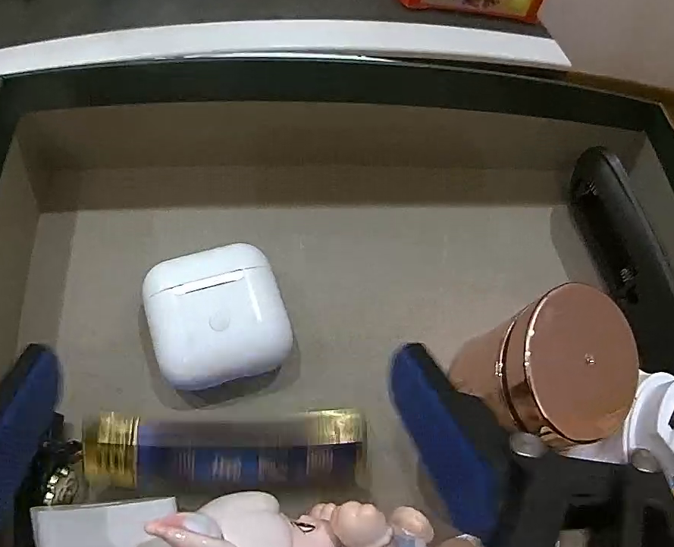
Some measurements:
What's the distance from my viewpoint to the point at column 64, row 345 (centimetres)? 14.0 cm.
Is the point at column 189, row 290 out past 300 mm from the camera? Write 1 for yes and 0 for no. 0
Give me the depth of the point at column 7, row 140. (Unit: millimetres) 122 mm.
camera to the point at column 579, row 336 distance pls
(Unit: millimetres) 119 mm.
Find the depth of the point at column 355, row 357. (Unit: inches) 6.3 in.
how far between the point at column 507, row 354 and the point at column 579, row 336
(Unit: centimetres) 2.2 cm.
